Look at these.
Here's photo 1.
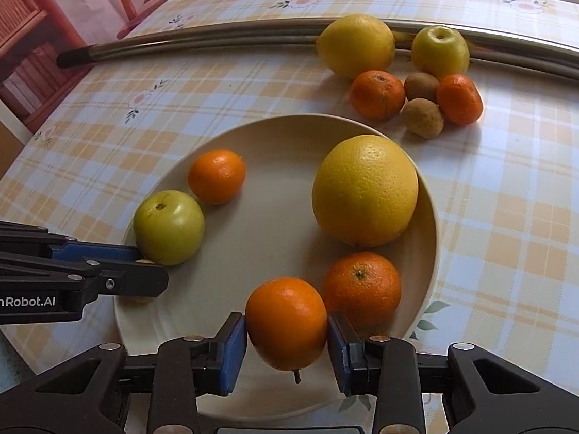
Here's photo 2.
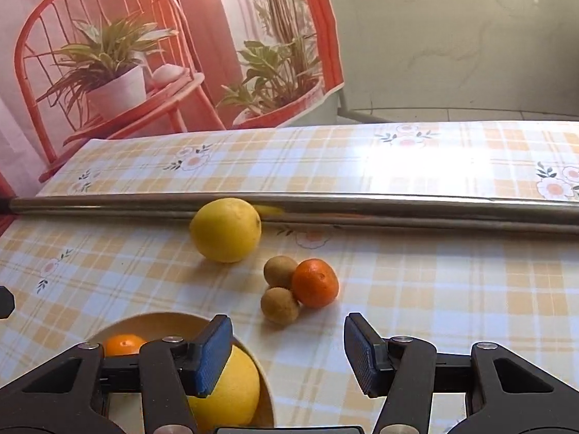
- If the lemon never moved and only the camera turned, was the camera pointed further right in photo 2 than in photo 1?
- yes
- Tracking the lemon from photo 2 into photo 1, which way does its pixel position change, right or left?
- right
